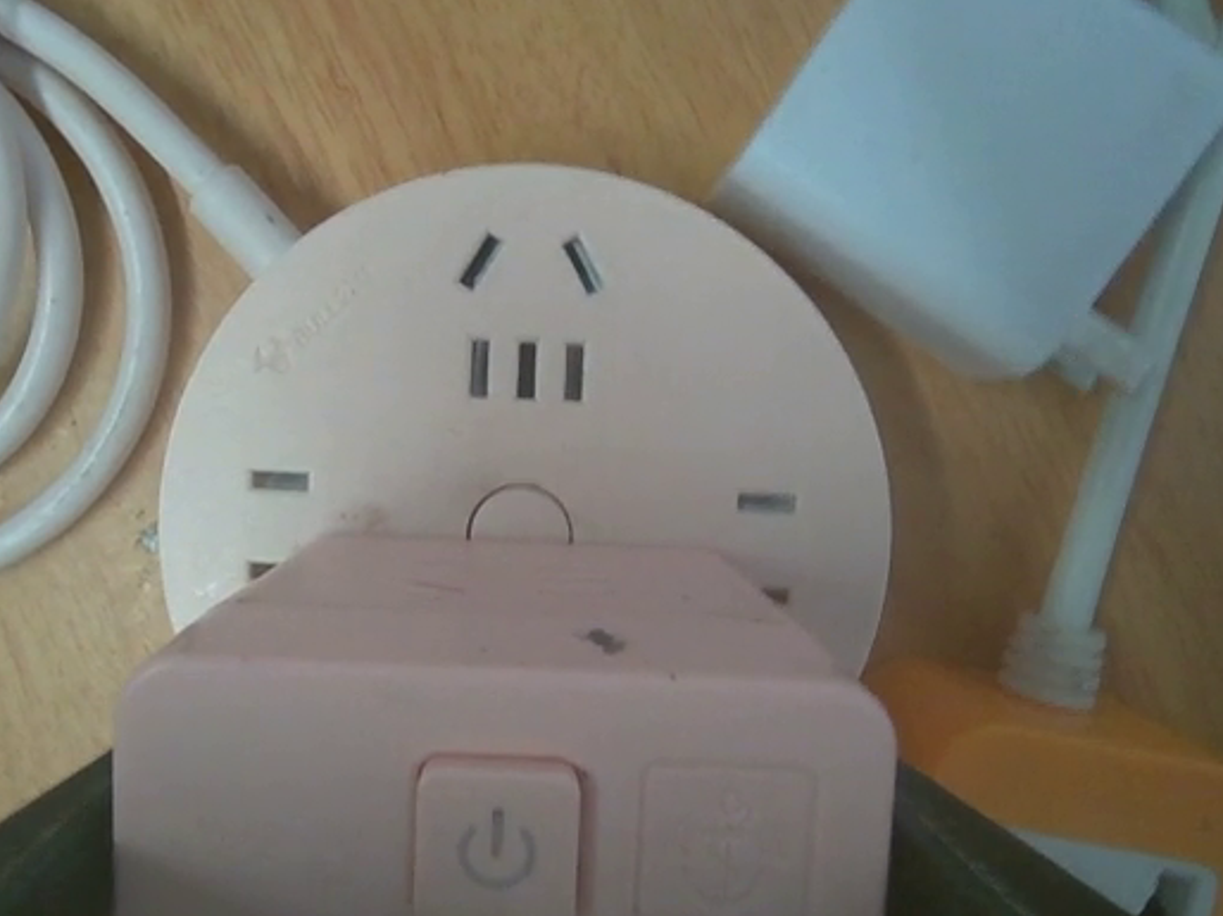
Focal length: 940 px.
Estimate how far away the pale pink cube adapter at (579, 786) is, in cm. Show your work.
True size ~ 5.8 cm
Opposite edges: (115, 786), (891, 786)
Size in pixels = 891 - 115 = 776 px
Depth = focal length * true size / size in pixels = 940 * 5.8 / 776 = 7.0 cm
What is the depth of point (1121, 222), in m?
0.12
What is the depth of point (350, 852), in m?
0.07
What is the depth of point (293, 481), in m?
0.13
